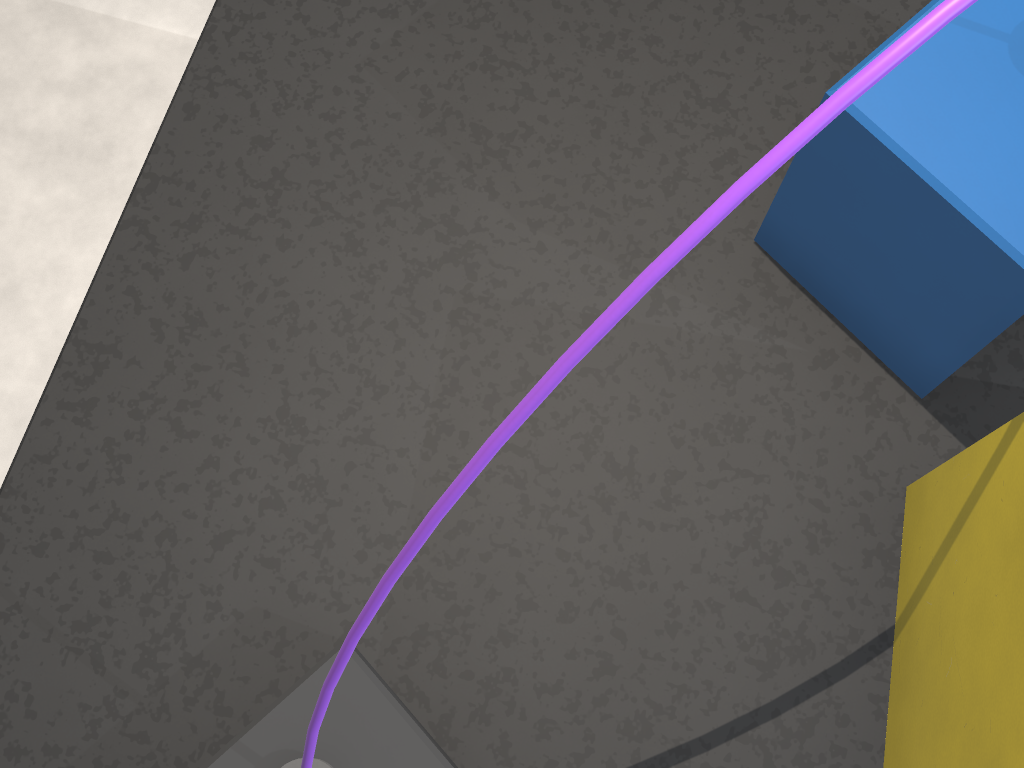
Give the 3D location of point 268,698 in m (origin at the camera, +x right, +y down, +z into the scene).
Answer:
(-0.086, 0.111, 0.407)

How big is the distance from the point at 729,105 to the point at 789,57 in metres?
0.035

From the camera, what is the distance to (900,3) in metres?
0.491

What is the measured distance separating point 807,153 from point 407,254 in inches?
6.29

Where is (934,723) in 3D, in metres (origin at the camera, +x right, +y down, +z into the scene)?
(0.131, 0.106, 0.358)

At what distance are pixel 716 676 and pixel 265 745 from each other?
157 mm

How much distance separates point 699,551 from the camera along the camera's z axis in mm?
422

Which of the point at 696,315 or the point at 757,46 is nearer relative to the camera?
the point at 696,315

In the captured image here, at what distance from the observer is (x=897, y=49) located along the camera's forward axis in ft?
0.607

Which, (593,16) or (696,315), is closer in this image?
(696,315)

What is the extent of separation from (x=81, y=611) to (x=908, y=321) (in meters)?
0.313

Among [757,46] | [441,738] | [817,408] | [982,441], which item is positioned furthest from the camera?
[757,46]

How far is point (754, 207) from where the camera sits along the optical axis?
1.519 feet

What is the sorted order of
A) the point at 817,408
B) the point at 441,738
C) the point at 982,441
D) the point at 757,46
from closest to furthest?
the point at 982,441 < the point at 441,738 < the point at 817,408 < the point at 757,46

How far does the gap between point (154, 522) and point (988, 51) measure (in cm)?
32.6

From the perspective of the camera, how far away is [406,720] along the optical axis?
37.9 centimetres

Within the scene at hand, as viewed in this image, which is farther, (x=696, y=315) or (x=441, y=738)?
(x=696, y=315)

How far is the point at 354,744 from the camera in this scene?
377 millimetres

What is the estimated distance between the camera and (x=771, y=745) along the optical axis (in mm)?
402

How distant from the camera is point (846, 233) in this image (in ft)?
1.308

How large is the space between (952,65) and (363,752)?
0.937 feet

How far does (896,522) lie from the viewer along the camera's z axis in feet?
1.396

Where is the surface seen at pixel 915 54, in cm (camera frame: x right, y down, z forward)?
(12.4, -10.1, 35.4)
